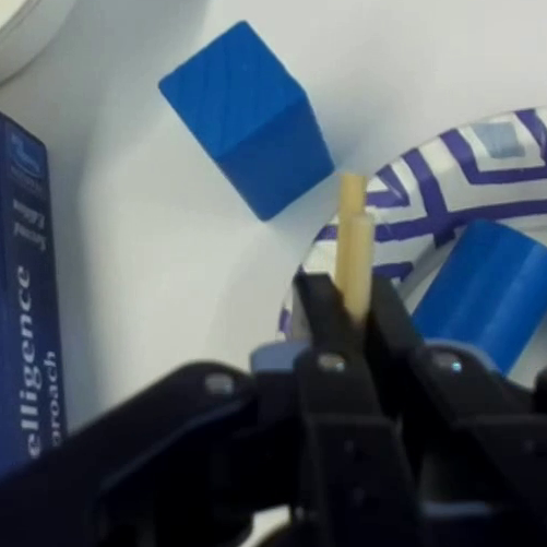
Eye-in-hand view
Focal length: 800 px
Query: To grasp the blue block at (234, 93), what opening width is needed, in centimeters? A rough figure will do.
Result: About 3 centimeters
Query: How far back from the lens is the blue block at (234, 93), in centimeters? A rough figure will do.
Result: About 21 centimeters
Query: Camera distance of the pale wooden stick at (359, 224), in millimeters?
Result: About 158 millimeters
